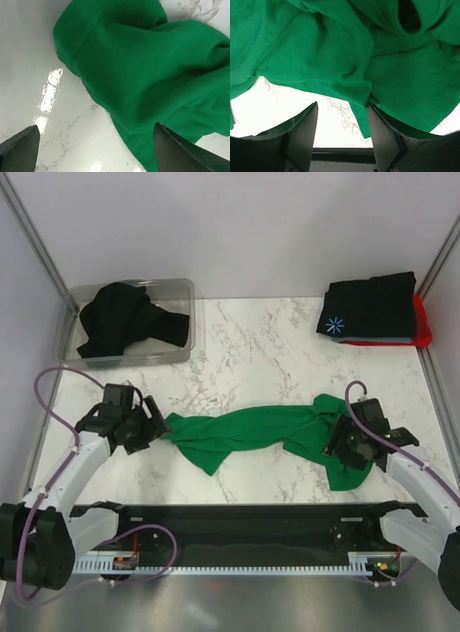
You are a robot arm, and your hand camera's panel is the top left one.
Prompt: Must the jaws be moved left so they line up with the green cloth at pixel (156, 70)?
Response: No

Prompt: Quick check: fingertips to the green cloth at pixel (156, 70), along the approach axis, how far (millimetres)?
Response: About 54 millimetres

